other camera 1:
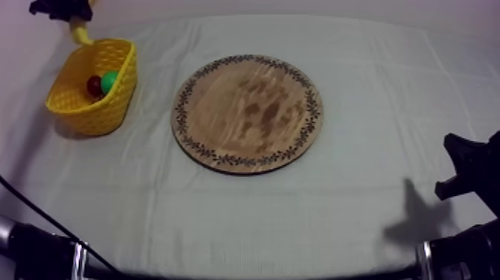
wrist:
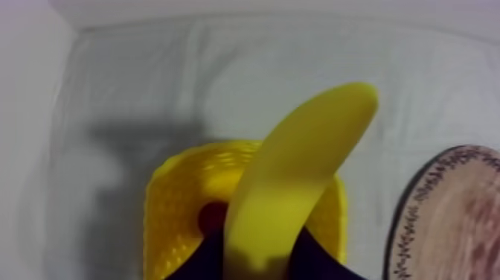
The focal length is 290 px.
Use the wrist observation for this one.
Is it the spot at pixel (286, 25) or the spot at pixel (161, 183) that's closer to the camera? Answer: The spot at pixel (161, 183)
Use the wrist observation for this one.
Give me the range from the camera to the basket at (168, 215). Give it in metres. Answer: Roughly 0.289 metres
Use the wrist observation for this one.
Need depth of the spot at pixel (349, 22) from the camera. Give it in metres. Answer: Roughly 0.392 metres
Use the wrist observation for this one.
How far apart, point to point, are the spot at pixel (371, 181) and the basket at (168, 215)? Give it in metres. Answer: Roughly 0.256 metres
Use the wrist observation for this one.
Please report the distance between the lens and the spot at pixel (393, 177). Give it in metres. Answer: Roughly 0.351 metres
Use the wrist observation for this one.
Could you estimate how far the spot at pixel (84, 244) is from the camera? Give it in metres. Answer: Roughly 0.368 metres
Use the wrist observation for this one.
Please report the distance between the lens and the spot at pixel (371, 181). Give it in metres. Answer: Roughly 0.353 metres
